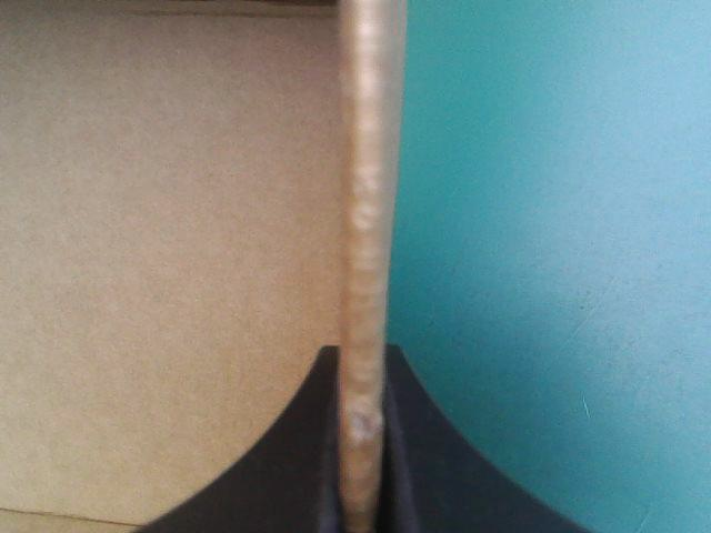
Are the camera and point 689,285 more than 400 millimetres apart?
no
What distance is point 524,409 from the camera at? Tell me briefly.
Maybe 318 millimetres.
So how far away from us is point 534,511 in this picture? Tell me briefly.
Looks like 64 millimetres.
